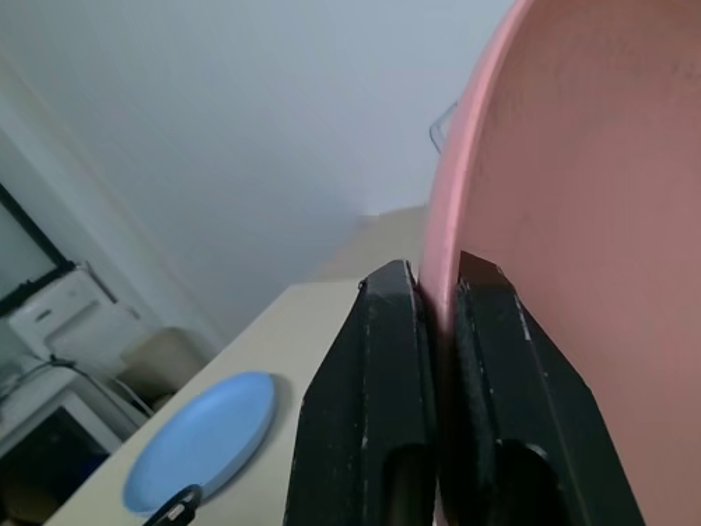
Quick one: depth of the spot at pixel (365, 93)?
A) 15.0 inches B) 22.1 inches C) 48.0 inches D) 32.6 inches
D
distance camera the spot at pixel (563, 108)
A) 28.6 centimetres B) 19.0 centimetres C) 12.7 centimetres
C
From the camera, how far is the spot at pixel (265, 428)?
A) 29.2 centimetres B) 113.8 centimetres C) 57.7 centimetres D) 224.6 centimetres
C
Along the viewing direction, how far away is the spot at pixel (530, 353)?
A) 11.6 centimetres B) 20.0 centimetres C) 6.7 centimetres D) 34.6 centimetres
C
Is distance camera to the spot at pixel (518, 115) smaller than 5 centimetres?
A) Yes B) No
B
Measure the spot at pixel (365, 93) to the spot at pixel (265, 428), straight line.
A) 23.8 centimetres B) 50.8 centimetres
B
